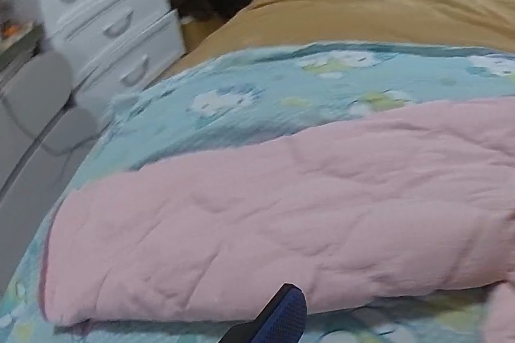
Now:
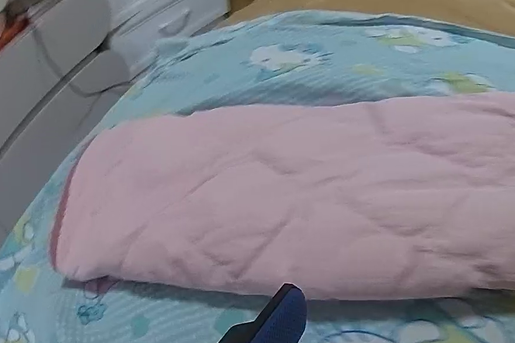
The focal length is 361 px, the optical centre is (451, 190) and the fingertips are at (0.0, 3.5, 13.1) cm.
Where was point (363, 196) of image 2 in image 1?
[276, 224]
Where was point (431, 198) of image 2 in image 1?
[333, 219]
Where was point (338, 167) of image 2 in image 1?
[258, 201]
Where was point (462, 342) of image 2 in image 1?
out of view
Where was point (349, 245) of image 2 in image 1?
[263, 269]
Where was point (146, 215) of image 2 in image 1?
[110, 262]
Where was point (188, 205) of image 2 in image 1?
[141, 250]
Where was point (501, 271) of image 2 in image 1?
[397, 279]
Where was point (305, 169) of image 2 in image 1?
[232, 205]
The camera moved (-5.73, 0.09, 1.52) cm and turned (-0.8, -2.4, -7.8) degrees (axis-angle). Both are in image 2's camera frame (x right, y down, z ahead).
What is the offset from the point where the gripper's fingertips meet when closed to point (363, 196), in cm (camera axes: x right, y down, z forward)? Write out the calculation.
Match in image 1: (276, 224)
Lens distortion: too large to triangulate
Depth ~ 21.1 cm
Right of the camera = (x - centre x) * depth / focal length = (363 - 451) * 21.1 / 361 = -5.1 cm
Down from the camera = (y - centre y) * depth / focal length = (196 - 190) * 21.1 / 361 = 0.4 cm
Offset = (right, down, depth) - fingertips = (-5.1, 0.4, 21.1) - (0.0, 3.5, 13.1) = (-5.1, -3.1, 8.0) cm
If I closed now, would that point be between the fingertips? no
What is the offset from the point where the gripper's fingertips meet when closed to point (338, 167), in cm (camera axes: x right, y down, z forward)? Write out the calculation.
Match in image 1: (258, 201)
Lens distortion: too large to triangulate
Depth ~ 22.8 cm
Right of the camera ~ -7.4 cm
Down from the camera ~ -1.5 cm
Offset = (right, down, depth) - fingertips = (-7.4, -1.5, 22.8) - (0.0, 3.5, 13.1) = (-7.4, -5.0, 9.7) cm
If I closed now, would that point be between the fingertips? no
